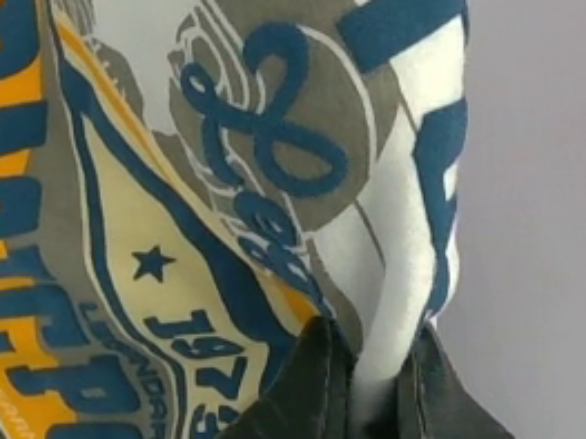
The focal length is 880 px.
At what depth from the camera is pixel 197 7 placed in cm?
12.3

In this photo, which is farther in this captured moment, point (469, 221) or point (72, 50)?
point (469, 221)

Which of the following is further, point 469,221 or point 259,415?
point 469,221

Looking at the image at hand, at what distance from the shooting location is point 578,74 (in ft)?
1.242

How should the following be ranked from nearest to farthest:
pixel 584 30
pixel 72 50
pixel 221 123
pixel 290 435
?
1. pixel 290 435
2. pixel 221 123
3. pixel 72 50
4. pixel 584 30

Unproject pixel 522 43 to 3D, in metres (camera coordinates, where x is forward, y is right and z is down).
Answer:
(0.396, 0.106, -0.081)

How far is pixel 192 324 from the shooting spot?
16.1 cm

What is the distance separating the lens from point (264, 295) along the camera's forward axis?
0.150 metres

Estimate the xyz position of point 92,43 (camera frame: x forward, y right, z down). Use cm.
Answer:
(14.8, -3.2, -2.9)

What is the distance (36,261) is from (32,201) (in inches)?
0.48

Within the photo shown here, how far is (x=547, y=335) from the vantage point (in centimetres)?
42.1

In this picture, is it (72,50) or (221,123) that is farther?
(72,50)

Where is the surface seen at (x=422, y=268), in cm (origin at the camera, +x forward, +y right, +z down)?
(11.4, 1.7, 0.6)

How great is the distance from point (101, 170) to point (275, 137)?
0.168 ft

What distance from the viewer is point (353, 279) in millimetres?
119

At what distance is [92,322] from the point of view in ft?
0.575

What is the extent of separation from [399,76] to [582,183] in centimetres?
30.3

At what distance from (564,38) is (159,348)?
0.277 meters

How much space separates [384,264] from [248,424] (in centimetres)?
3.0

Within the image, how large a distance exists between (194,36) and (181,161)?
0.024 meters

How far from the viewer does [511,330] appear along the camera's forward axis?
0.436 meters

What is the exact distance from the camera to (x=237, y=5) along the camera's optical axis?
0.390 feet

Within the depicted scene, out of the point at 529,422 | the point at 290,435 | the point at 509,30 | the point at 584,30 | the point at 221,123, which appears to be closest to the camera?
the point at 290,435
